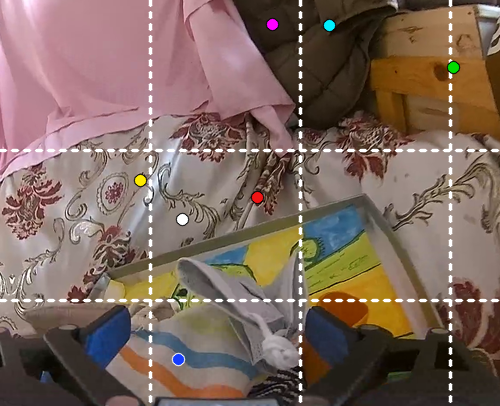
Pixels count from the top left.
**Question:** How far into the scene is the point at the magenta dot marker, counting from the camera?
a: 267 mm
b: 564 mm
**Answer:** b

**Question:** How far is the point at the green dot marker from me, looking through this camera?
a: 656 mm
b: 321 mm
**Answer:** b

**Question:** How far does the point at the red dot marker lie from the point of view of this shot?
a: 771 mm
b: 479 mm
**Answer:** b

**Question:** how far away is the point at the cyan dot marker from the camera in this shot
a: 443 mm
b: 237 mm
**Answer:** a

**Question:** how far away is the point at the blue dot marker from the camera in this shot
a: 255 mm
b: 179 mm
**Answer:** b

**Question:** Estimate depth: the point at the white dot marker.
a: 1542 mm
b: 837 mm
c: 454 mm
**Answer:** c

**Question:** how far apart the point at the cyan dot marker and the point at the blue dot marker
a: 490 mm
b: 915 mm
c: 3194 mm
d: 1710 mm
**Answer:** a

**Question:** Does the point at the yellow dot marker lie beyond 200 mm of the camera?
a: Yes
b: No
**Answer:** a

